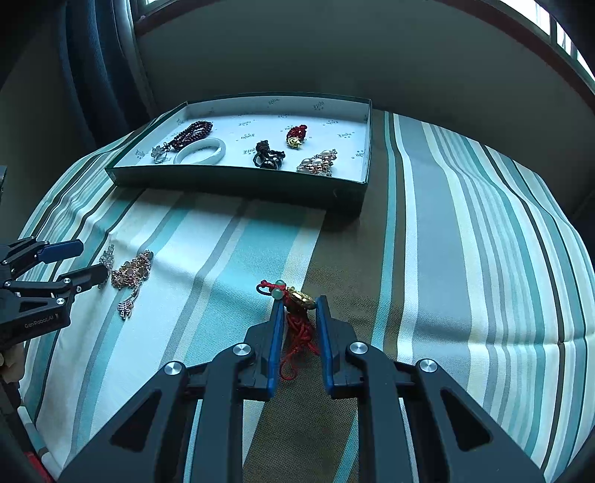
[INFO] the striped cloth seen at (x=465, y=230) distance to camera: 7 in.
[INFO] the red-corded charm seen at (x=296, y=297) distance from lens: 5 in.
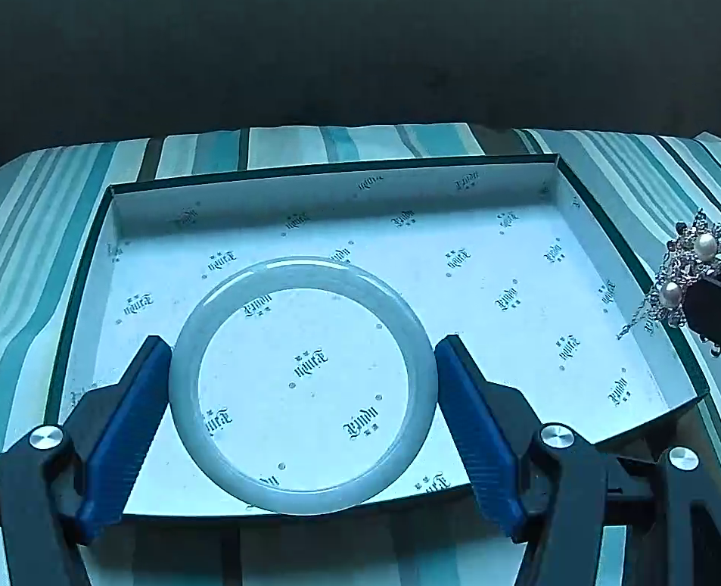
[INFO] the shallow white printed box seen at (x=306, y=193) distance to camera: 12 in.
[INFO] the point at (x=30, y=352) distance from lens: 9 in.
